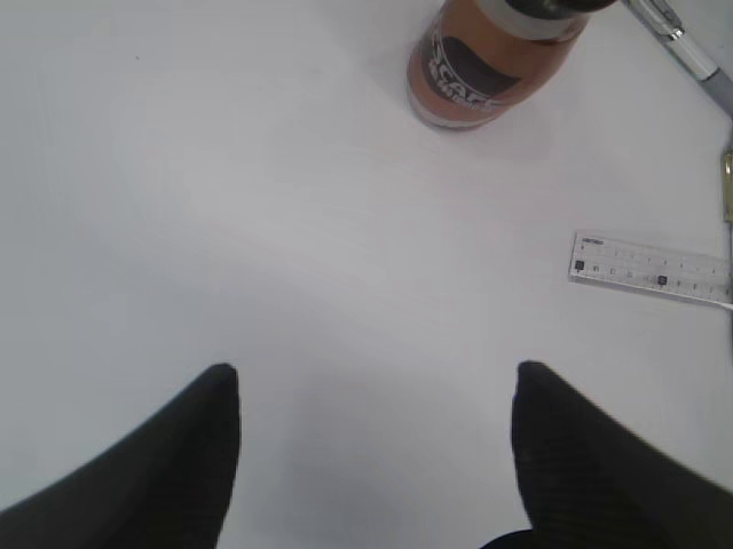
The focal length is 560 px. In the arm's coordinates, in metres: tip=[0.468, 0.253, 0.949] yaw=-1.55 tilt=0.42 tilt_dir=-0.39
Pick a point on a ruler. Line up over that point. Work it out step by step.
Ruler: pixel (647, 269)
Going straight down, the gripper lands at: (312, 319)
Gap right in the image ~ 0.197 m
Gap up in the image ~ 0.028 m
Image right, in the arm's axes = (cos(yaw), sin(yaw)) = (cos(-1.55), sin(-1.55)) = (0.021, -1.000)
Image up, in the arm's axes = (-sin(yaw), cos(yaw)) = (1.000, 0.021)
Move = gap right * image right + gap up * image up = 0.197 * (0.021, -1.000) + 0.028 * (1.000, 0.021) = (0.032, -0.196) m
Target = tip + move = (0.468, 0.253) + (0.032, -0.196) = (0.500, 0.057) m
Length of the move = sqrt(0.032**2 + (-0.196)**2) = 0.199 m
Lined up already (within 0.02 m)? 0.199 >= 0.02, so no
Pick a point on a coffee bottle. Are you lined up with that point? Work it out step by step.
Coffee bottle: pixel (487, 63)
Going straight down, the gripper lands at: (312, 319)
Gap right in the image ~ 0.062 m
Gap up in the image ~ 0.110 m
Image right, in the arm's axes = (cos(yaw), sin(yaw)) = (cos(-1.55), sin(-1.55)) = (0.021, -1.000)
Image up, in the arm's axes = (-sin(yaw), cos(yaw)) = (1.000, 0.021)
Move = gap right * image right + gap up * image up = 0.062 * (0.021, -1.000) + 0.110 * (1.000, 0.021) = (0.111, -0.060) m
Target = tip + move = (0.468, 0.253) + (0.111, -0.060) = (0.579, 0.193) m
Length of the move = sqrt(0.111**2 + (-0.060)**2) = 0.126 m
Lined up (within 0.02 m)? 0.126 >= 0.02, so no
